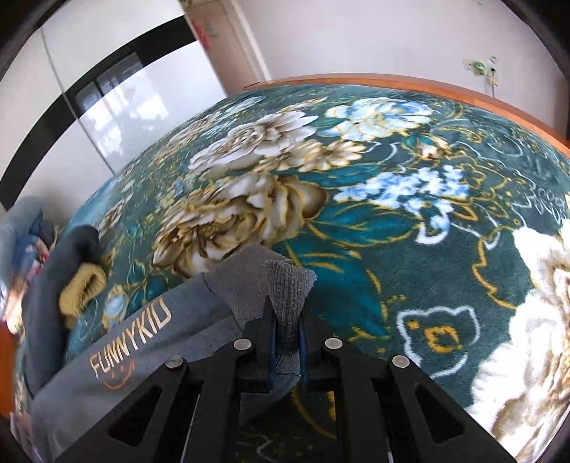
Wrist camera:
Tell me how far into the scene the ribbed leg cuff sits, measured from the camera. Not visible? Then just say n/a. 11.3 centimetres
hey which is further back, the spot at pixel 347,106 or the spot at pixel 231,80 the spot at pixel 231,80
